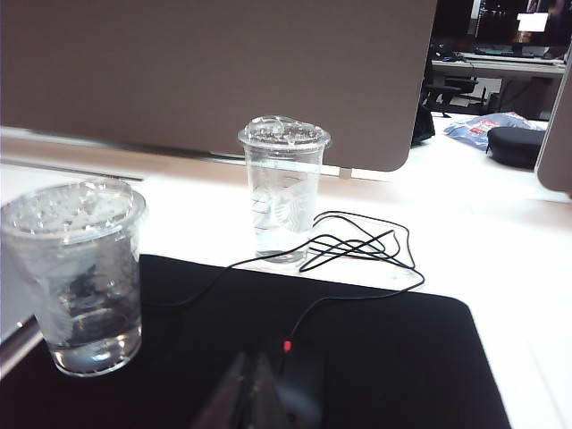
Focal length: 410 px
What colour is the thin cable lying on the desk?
Black

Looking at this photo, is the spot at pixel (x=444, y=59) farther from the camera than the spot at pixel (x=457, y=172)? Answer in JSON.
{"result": true}

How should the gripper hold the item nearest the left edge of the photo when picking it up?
Grip it gently around the sides and keep it upright, so that it isn't crushed and nothing inside spills.

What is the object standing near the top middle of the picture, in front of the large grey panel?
It is a clear plastic cup with a lid.

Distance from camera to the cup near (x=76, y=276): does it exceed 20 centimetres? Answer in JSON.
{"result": true}

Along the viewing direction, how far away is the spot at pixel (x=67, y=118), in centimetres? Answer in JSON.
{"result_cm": 79.4}

